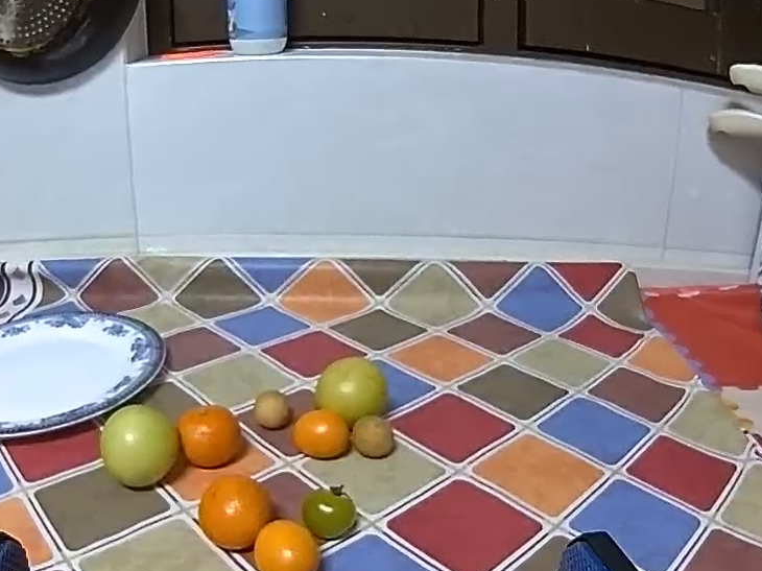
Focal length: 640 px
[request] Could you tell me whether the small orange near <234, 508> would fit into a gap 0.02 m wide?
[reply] no
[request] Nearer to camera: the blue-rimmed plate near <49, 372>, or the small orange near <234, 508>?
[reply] the small orange
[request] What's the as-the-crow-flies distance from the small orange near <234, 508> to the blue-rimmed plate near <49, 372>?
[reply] 0.272 m
